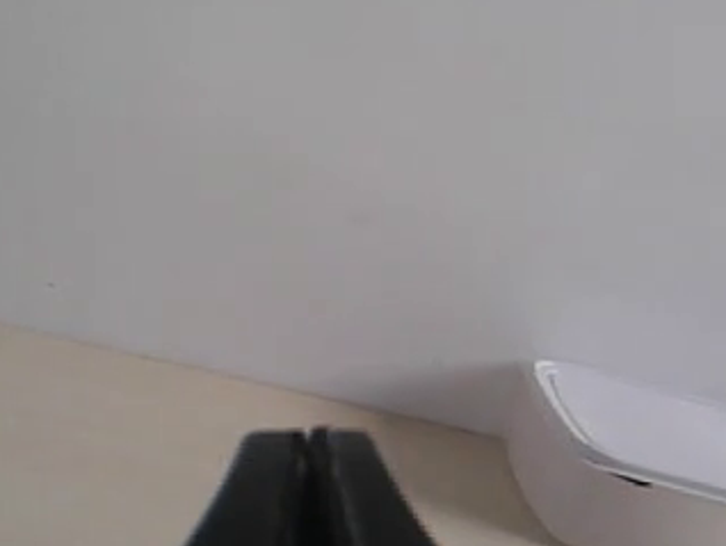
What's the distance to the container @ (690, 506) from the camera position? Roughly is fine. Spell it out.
Twenty-five inches
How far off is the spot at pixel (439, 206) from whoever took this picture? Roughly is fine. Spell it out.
Twenty-seven inches
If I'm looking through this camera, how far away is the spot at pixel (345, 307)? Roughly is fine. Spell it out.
Twenty-eight inches
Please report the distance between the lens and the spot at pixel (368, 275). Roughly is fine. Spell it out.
Twenty-eight inches
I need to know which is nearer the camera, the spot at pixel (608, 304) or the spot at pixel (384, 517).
The spot at pixel (384, 517)
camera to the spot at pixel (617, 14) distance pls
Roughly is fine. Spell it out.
Twenty-six inches
